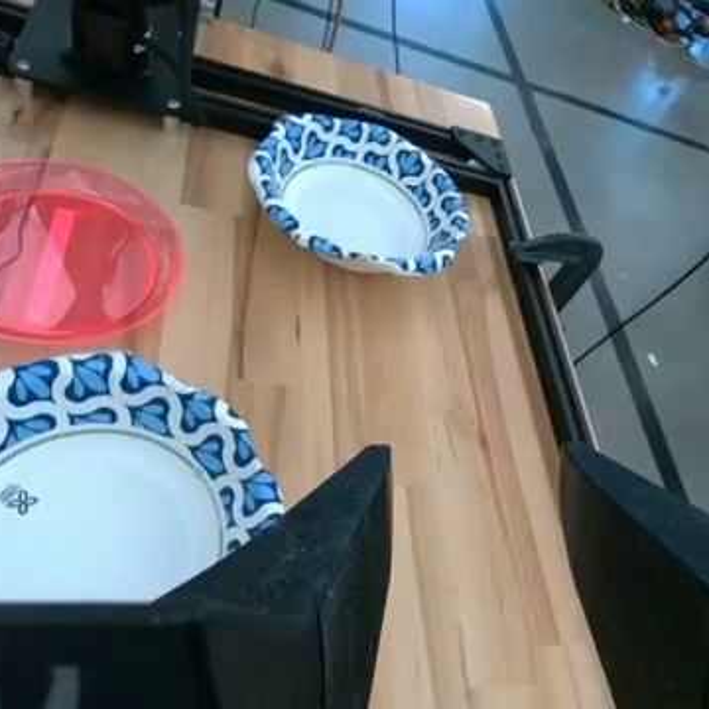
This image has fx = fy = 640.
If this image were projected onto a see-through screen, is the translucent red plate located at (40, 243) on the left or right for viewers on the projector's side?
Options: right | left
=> left
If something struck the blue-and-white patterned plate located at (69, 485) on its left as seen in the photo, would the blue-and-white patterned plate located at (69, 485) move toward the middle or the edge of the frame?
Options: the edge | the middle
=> the middle
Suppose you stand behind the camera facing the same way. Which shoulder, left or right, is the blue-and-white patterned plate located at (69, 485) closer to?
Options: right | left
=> left
